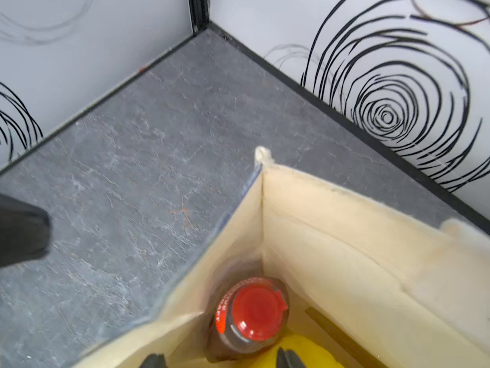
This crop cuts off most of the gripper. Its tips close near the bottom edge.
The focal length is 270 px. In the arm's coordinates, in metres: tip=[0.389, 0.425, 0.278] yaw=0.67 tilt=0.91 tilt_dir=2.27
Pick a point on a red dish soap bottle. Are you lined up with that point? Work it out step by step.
Red dish soap bottle: pixel (250, 316)
Where the gripper would land, going straight down: (229, 353)
Error right in the image ≈ 0.015 m
Error up in the image ≈ 0.020 m
Image right, in the arm's axes = (cos(yaw), sin(yaw)) = (cos(0.67), sin(0.67)) = (0.784, 0.621)
Image up, in the arm's axes = (-sin(yaw), cos(yaw)) = (-0.621, 0.784)
Move = error right × image right + error up × image up = 0.015 × (0.784, 0.621) + 0.020 × (-0.621, 0.784) = (-0.001, 0.025) m
Goal = tip + move = (0.389, 0.425) + (-0.001, 0.025) = (0.388, 0.450) m
Distance to move = √((-0.001)² + 0.025²) = 0.025 m
Lined up (within 0.02 m)? 0.025 ≥ 0.02, so no
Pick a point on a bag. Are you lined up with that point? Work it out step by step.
Bag: pixel (460, 334)
Where the gripper would land, going straight down: (229, 353)
Error right in the image ≈ 0.097 m
Error up in the image ≈ 0.010 m
Image right, in the arm's axes = (cos(yaw), sin(yaw)) = (cos(0.67), sin(0.67)) = (0.784, 0.621)
Image up, in the arm's axes = (-sin(yaw), cos(yaw)) = (-0.621, 0.784)
Move = error right × image right + error up × image up = 0.097 × (0.784, 0.621) + 0.010 × (-0.621, 0.784) = (0.070, 0.068) m
Goal = tip + move = (0.389, 0.425) + (0.070, 0.068) = (0.459, 0.493) m
Distance to move = √(0.070² + 0.068²) = 0.098 m
Lined up (within 0.02 m)? 0.098 ≥ 0.02, so no
